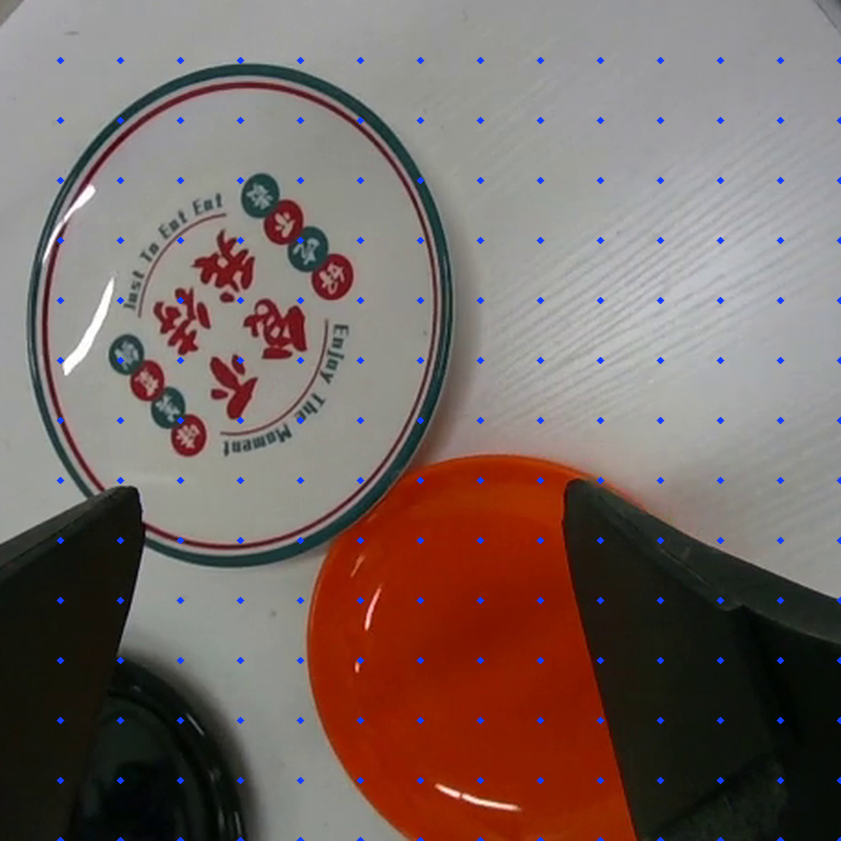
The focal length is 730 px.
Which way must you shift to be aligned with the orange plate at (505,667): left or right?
Right

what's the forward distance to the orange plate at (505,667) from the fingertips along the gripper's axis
1.5 cm

